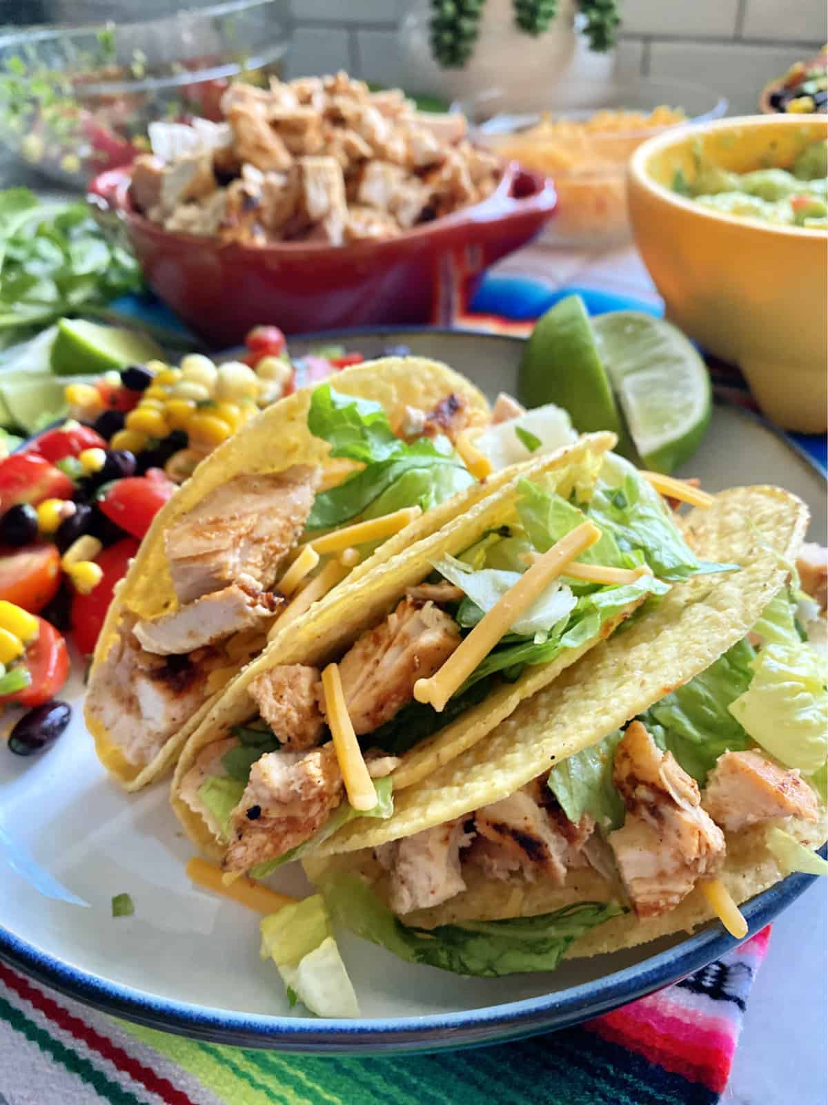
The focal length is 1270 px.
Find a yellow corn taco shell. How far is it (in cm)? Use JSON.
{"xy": [614, 668], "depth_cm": 28.3}
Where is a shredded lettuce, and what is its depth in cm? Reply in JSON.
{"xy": [466, 937], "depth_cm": 26.9}
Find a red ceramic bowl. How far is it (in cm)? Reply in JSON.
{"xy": [328, 270], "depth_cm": 46.1}
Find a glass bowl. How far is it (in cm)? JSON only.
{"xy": [586, 148], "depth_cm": 58.9}
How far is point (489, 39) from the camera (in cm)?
69.0
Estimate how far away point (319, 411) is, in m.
0.331
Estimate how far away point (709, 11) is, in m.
0.741
